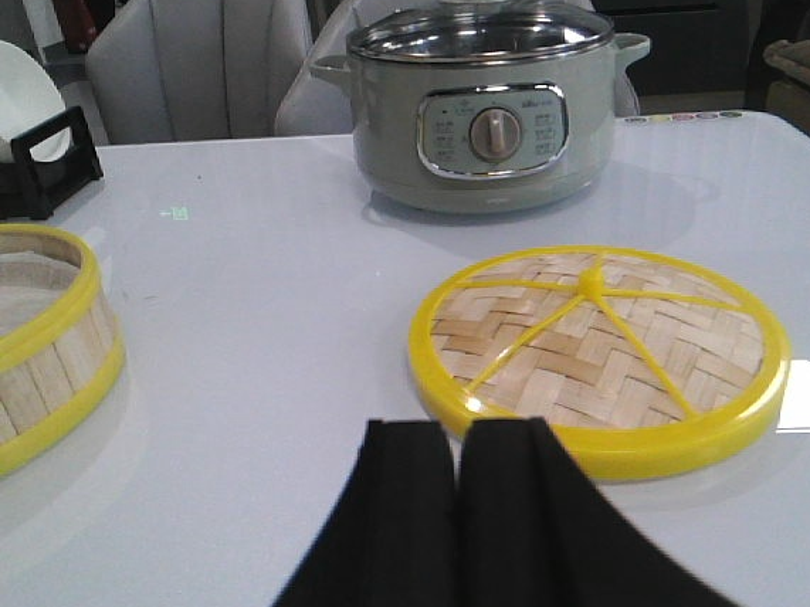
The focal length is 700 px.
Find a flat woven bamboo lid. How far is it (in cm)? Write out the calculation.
Position in the image: (596, 360)
Endpoints: (412, 323), (783, 397)
Apparent size = √((783 - 412)² + (397 - 323)²) = 378 px
Physical size ≈ 21.1 cm
Depth = focal length · physical size / apparent size = 700 · 21.1 / 378 = 39.1 cm
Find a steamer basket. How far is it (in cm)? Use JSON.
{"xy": [43, 343], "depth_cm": 37.4}
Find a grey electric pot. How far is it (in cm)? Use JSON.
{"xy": [481, 101], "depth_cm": 54.0}
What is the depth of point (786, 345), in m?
0.394
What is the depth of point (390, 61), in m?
0.554
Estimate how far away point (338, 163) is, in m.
0.773
